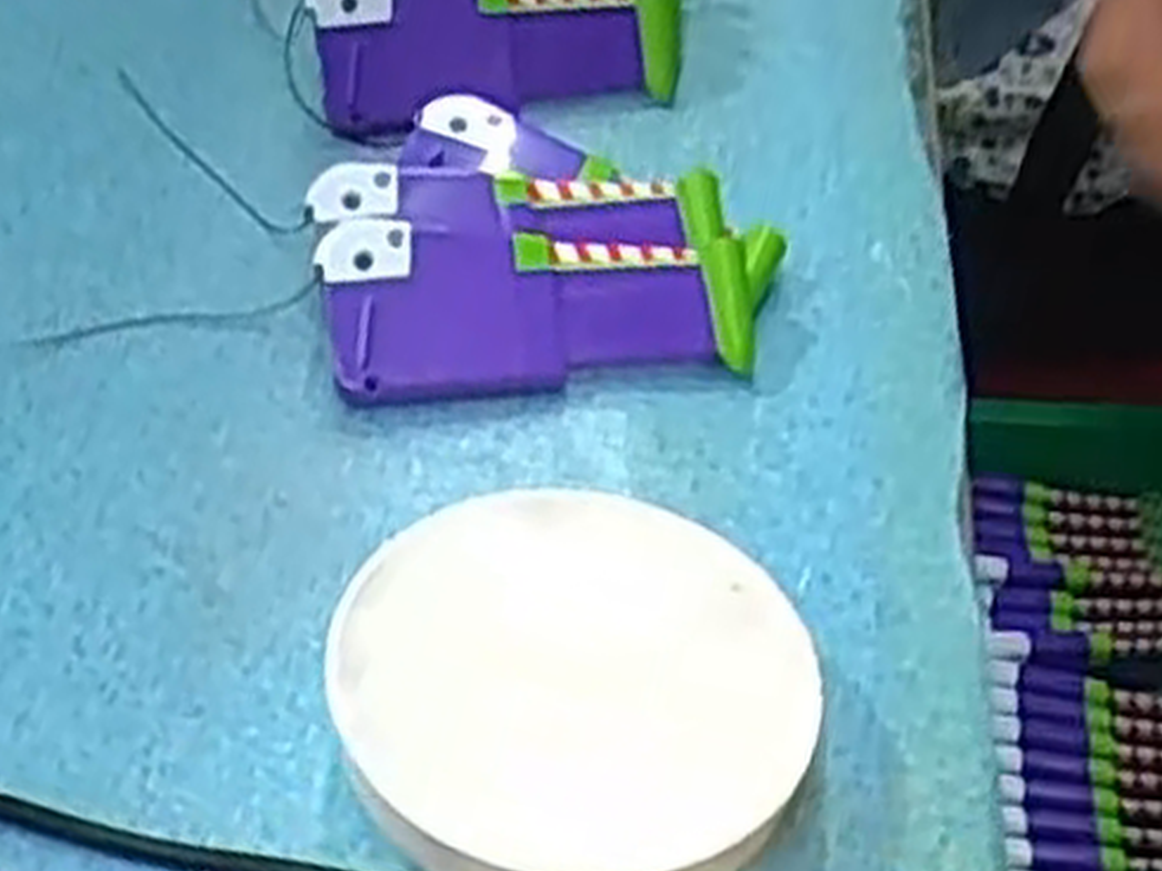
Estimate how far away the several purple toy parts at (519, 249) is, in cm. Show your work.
Opposite edges: (312, 270), (782, 231)
Actual span ~ 14.0 cm
Span in the image = sqrt((782 - 312)**2 + (270 - 231)**2) = 472 px
Focal length ~ 1730 px
Depth = focal length * actual span / span in the image = 1730 * 14.0 / 472 = 51.3 cm
